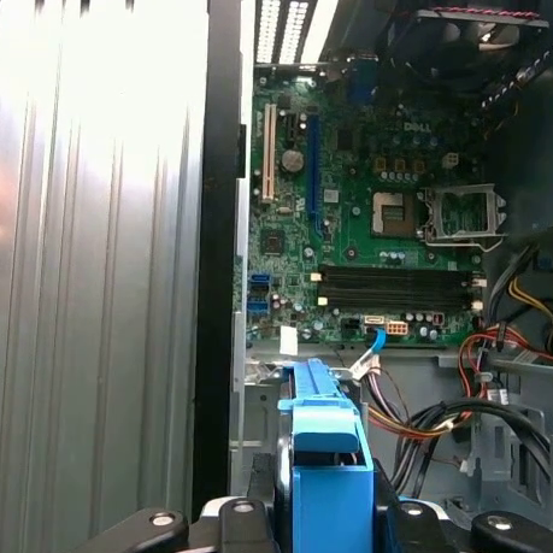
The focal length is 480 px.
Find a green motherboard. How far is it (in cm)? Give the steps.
Pixel: (364, 219)
Edges: (364, 340), (374, 103)
Span in pixels = √((374 - 364)² + (340 - 103)²) = 237 px
Physical span ≈ 21.8 cm
Depth = focal length · physical span / span in pixels = 480 · 21.8 / 237 = 44.2 cm
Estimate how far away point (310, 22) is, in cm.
36.2
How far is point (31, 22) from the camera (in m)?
0.432
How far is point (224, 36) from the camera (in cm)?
26.9
